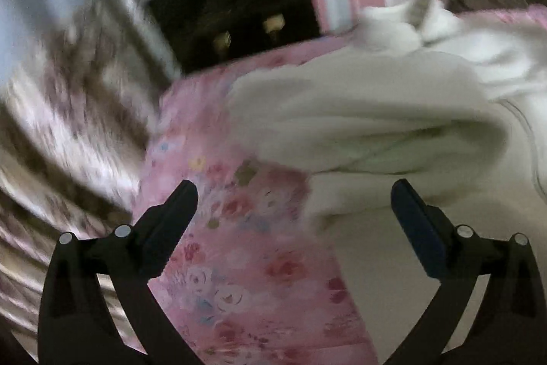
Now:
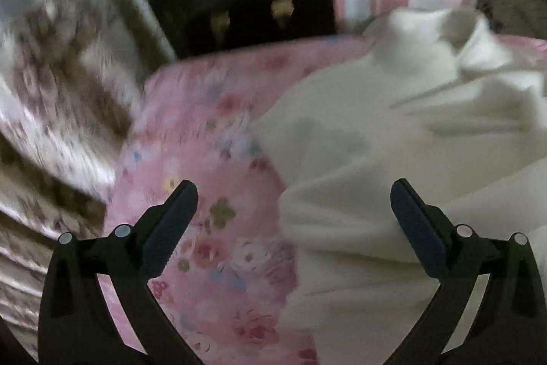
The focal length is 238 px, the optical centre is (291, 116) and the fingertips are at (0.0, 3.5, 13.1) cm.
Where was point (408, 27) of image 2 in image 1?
[377, 19]
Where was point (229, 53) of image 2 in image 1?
[235, 61]
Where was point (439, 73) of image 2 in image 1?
[405, 48]
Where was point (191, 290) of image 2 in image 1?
[221, 244]
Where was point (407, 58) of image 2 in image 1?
[379, 42]
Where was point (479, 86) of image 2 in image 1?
[439, 51]
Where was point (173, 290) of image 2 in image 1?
[204, 248]
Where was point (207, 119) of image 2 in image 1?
[224, 111]
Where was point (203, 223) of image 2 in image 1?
[230, 184]
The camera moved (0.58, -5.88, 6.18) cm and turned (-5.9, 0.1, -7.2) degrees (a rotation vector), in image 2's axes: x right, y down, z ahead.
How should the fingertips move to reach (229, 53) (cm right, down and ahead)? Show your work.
Same point in image 1: (235, 61)
Lens distortion: small
With the camera's turn undone = (235, 61) rotated by (5.9, -0.1, 7.2) degrees = (242, 28)
Shift in y = 28 - 53 = -25 px
Pixels from centre = 28 - 116 = -88 px
Depth = (focal length * move down - pixels from centre * move ahead) / shift = (238 * (-5.88) - (-88) * 6.18) / (-25) = (-1399.44 - (-543.84)) / (-25) = -855.6 / (-25) = 34.2 cm
Right of the camera ≈ -9.4 cm
Down from the camera ≈ -9.6 cm
Offset = (right, down, depth) - fingertips = (-9.4, -9.6, 34.2) - (0.0, 3.5, 13.1) = (-9.4, -13.1, 21.1) cm
If I closed now, would that point be between the fingertips? no
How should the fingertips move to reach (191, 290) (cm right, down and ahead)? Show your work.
Same point in image 1: (221, 244)
Lens distortion: too large to triangulate
Estimated depth ≈ 15.5 cm
Right of the camera ≈ -8.9 cm
Down from the camera ≈ 15.4 cm
Offset = (right, down, depth) - fingertips = (-8.9, 15.4, 15.5) - (0.0, 3.5, 13.1) = (-8.9, 11.9, 2.4) cm
If I closed now, would that point be between the fingertips? no
